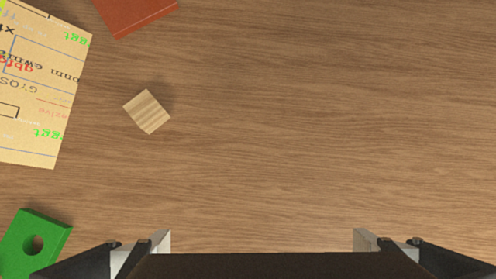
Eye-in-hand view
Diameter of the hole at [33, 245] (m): 0.019 metres
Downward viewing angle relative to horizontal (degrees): 79°
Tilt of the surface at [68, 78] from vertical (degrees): 48°
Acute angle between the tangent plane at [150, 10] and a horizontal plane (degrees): 1°
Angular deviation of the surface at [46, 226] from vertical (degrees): 90°
